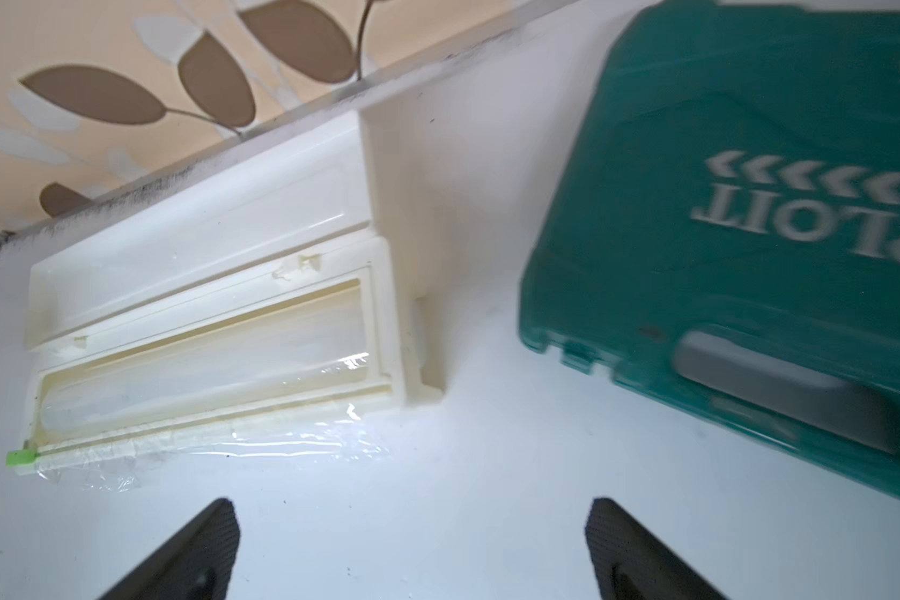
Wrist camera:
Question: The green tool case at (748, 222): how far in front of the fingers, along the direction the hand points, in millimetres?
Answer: 99

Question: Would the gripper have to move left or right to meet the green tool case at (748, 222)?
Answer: right

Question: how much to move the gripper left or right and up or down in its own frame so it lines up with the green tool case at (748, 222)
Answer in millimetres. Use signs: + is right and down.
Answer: 151, -52

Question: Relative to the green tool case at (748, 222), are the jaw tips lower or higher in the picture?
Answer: lower

